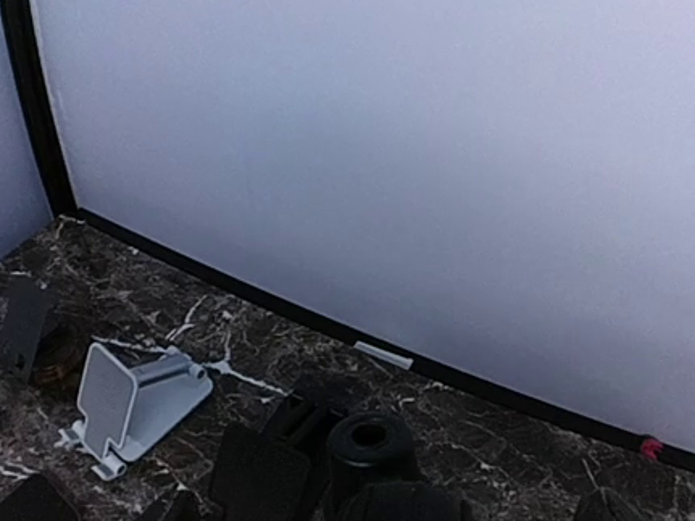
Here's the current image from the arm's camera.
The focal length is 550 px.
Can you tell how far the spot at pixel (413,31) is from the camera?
14.4 in
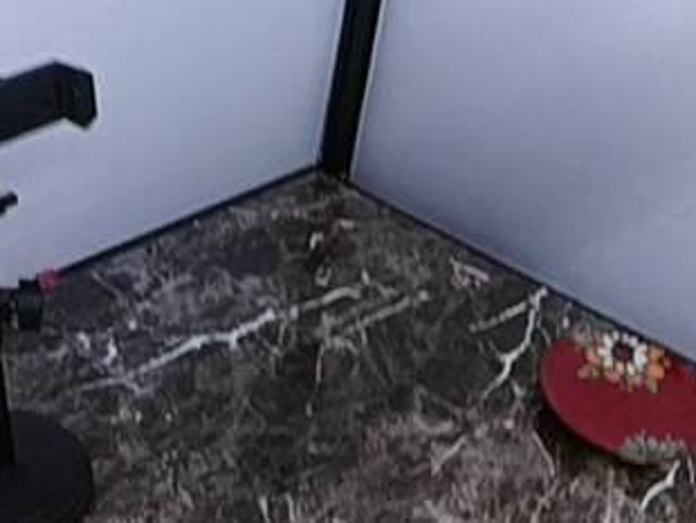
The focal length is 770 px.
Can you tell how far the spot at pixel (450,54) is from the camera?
31.6 in
